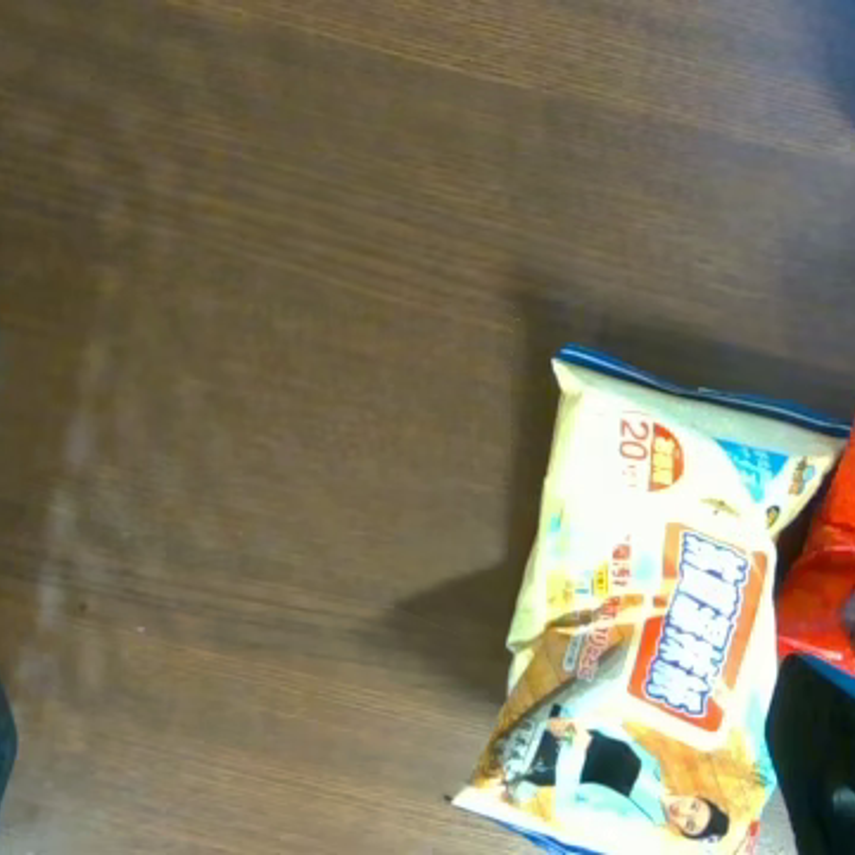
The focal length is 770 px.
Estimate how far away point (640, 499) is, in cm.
31.7
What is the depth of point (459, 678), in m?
0.36
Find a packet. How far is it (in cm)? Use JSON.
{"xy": [623, 763], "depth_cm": 31.3}
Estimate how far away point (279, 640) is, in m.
0.36
